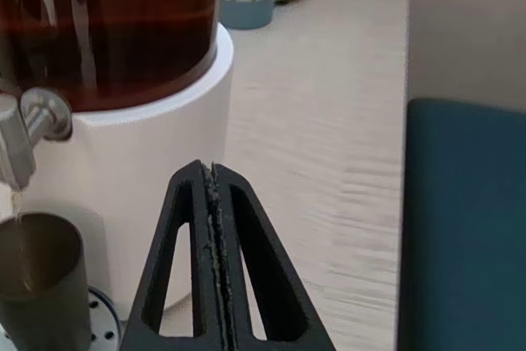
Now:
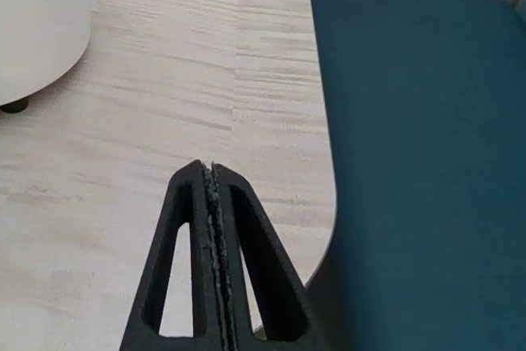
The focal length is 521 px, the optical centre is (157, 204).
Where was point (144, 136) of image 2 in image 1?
hidden
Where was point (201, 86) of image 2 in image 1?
hidden
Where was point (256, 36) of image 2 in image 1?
[347, 250]
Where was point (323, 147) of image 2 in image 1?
out of view
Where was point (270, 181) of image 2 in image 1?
out of view
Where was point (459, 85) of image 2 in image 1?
out of view
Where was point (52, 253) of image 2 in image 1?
out of view
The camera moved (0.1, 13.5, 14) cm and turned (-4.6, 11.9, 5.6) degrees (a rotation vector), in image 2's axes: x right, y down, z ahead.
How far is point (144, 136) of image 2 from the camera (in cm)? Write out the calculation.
Match in image 1: hidden, so can't triangulate
Depth: about 35.6 cm
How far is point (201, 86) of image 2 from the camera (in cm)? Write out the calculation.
Match in image 1: hidden, so can't triangulate
Depth: about 39.9 cm
